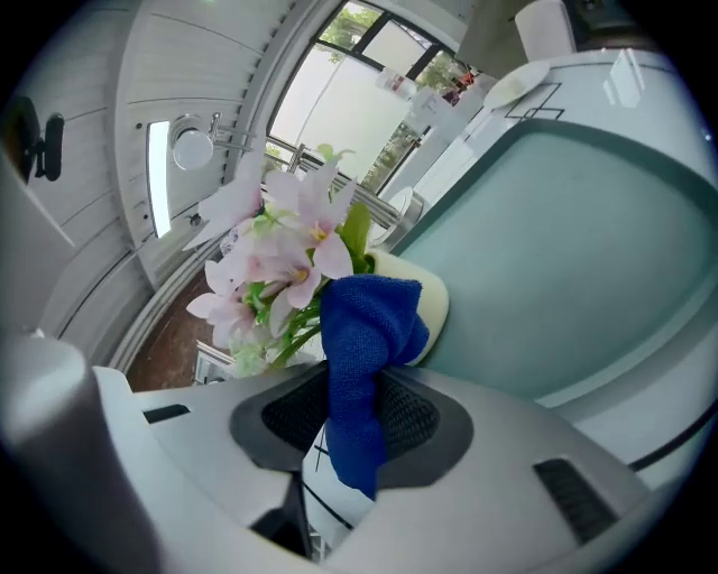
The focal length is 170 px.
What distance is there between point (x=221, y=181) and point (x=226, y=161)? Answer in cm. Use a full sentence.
The distance from point (x=221, y=181) to point (x=226, y=161) is 35 centimetres.

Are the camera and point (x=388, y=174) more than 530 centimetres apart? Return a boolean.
False

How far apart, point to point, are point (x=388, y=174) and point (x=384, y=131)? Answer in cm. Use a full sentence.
As the crow flies, point (x=388, y=174) to point (x=384, y=131) is 67 centimetres.

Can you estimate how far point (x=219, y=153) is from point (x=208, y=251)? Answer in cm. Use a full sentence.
The actual distance between point (x=208, y=251) and point (x=219, y=153) is close to 161 centimetres.

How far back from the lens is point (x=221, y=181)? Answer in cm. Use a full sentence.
By my estimate, point (x=221, y=181) is 220 centimetres from the camera.

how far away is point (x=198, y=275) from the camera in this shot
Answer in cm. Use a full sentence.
The estimated depth of point (x=198, y=275) from the camera is 226 centimetres.

